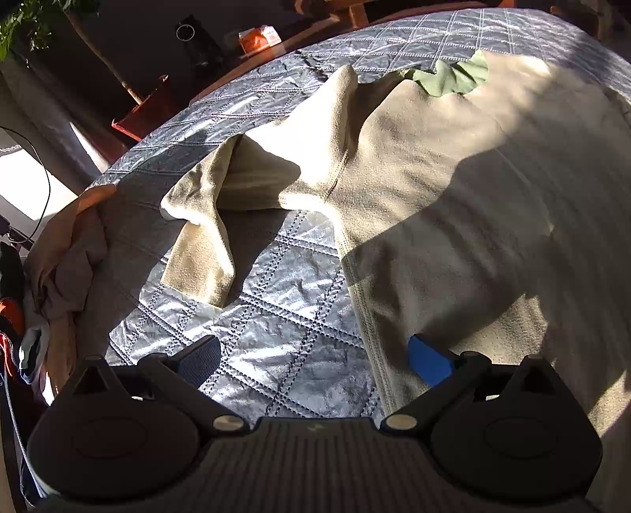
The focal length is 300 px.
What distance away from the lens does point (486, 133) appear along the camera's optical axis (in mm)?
195

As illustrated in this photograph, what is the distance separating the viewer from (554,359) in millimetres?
116

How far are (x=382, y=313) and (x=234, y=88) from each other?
40.0cm

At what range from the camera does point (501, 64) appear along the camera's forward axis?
22.3 cm

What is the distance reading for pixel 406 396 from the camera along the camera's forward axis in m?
0.141

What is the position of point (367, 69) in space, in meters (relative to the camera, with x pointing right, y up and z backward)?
(0.066, 0.245, -0.297)

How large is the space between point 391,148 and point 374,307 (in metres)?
0.128

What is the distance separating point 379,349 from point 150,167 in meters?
0.384

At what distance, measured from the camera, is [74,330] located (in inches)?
10.46

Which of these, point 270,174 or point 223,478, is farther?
point 270,174

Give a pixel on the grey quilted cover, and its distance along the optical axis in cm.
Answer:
(275, 315), 19.1 cm

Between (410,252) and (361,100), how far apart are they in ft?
0.562

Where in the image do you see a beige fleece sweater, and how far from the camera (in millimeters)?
(453,189), 183 millimeters

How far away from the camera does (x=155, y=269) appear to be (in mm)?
253

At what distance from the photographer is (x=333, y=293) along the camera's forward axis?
0.185 metres

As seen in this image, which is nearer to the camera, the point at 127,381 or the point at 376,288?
the point at 127,381

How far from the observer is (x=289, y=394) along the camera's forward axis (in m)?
0.164

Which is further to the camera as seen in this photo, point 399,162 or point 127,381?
point 399,162

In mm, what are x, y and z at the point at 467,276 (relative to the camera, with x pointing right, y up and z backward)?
(89, -5, -154)
